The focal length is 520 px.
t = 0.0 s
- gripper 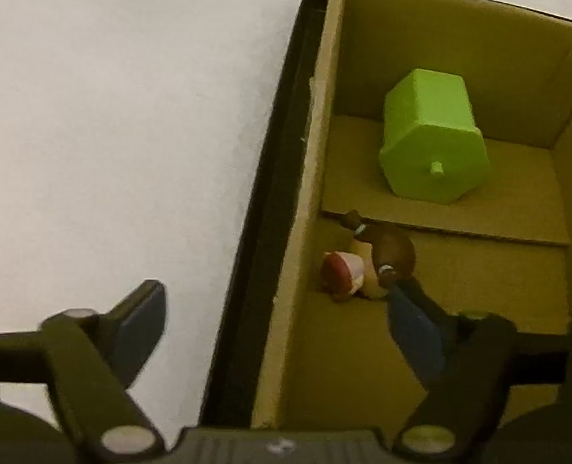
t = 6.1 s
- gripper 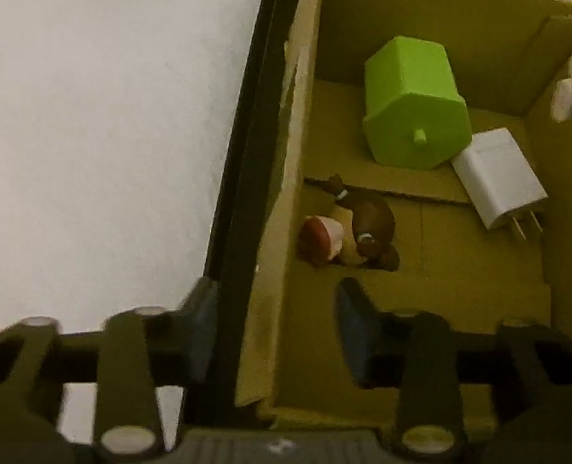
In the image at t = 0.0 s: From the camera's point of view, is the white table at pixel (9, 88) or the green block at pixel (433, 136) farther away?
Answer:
The white table lies farther out.
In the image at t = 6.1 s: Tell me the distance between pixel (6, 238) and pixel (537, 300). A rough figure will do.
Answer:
Roughly 26cm.
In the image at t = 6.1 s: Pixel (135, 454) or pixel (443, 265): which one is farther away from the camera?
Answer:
It's pixel (443, 265).
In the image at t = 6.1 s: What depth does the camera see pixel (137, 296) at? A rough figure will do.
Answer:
23cm from the camera.
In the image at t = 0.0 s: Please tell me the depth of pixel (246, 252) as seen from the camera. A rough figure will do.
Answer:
The depth is 23cm.
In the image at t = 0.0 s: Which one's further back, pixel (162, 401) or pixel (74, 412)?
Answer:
Pixel (162, 401) is further away.
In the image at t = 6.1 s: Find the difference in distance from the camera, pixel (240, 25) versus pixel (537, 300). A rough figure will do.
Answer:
Just about 8cm.
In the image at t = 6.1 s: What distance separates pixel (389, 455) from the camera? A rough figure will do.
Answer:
6cm, roughly.
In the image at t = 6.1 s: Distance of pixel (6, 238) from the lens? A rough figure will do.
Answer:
It's roughly 23cm from the lens.
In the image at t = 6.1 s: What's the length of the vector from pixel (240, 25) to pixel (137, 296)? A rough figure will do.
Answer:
It's about 18cm.
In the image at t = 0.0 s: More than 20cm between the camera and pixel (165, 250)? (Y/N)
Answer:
Y.
